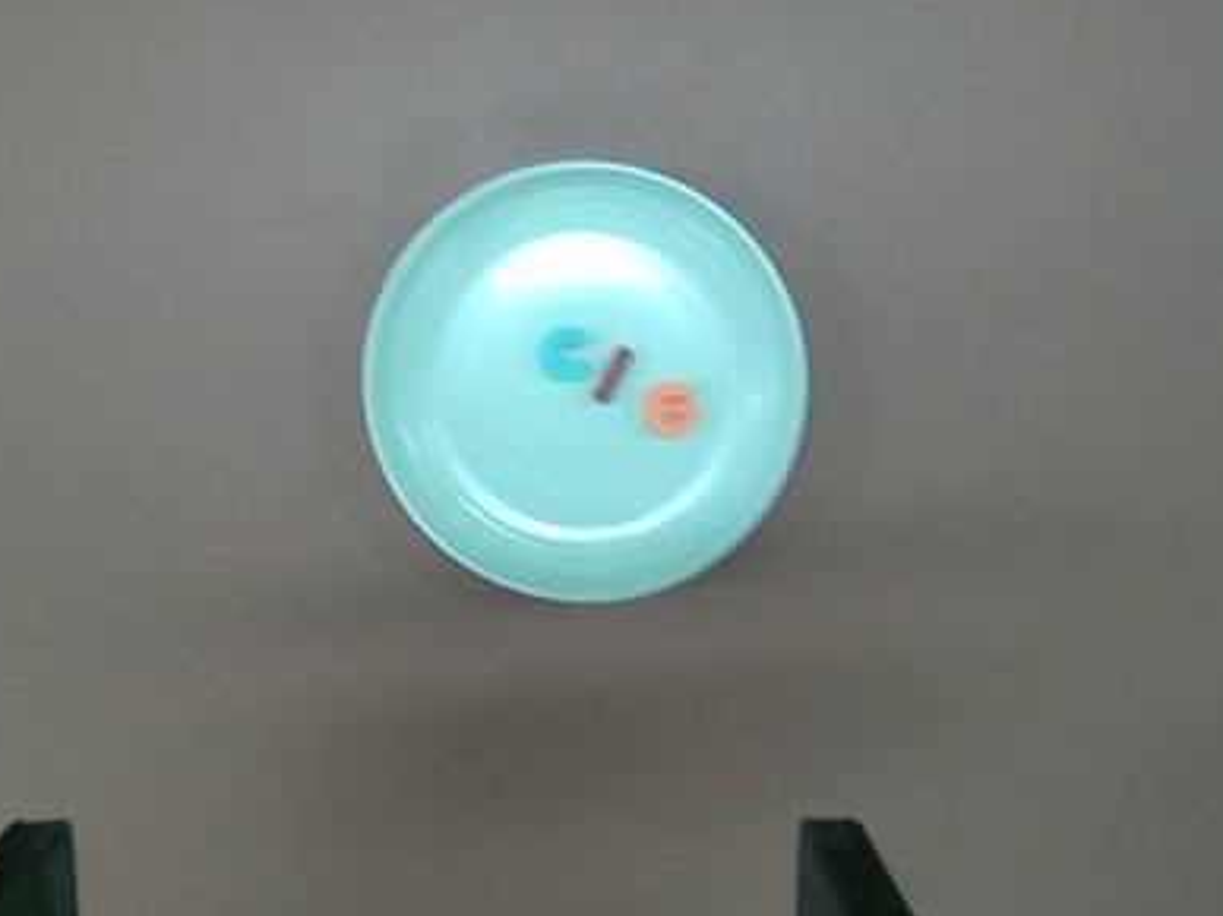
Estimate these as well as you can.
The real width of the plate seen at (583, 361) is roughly 19.7 cm.
